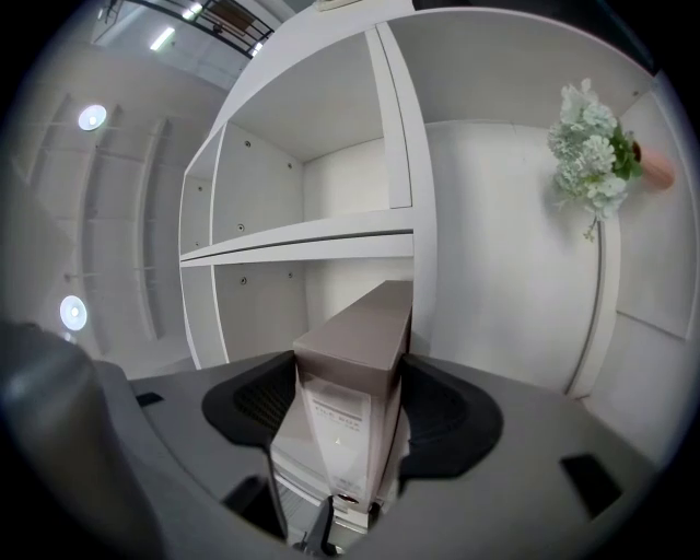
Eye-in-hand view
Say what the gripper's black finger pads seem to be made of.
They seem to be made of rubber or a soft plastic.

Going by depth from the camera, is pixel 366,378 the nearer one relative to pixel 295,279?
Yes

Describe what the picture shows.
A gripper holds a greyish-brown and white file box in front of white shelving, with a vase of pale flowers off to the right.

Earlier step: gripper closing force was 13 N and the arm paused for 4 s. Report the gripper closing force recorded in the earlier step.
The gripper closing force was 13 N.

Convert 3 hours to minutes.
180 minutes

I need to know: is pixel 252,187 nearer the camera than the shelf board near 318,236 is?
No

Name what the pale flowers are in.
A pinkish vase

